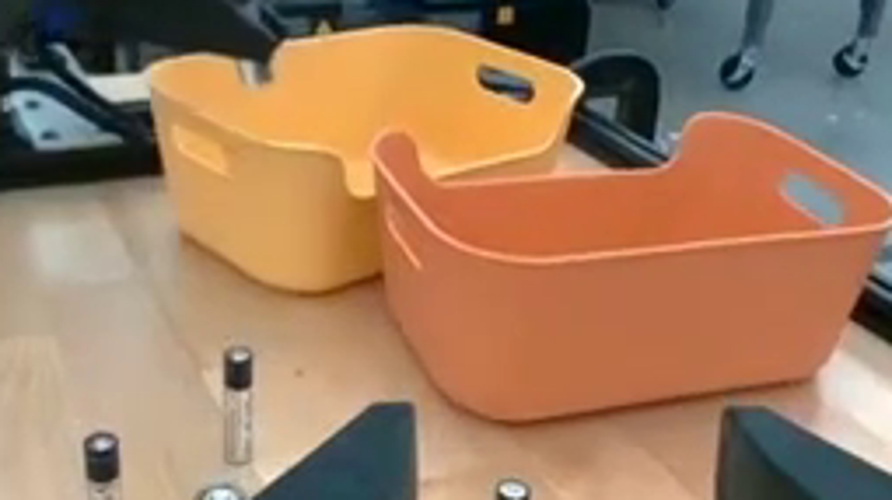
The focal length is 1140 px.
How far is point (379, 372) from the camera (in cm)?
46.9
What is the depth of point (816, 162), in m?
0.517
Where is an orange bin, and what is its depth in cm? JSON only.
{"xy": [603, 288], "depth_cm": 41.9}
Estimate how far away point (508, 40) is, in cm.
259.1
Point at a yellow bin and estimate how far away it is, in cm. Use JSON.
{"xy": [267, 145], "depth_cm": 48.3}
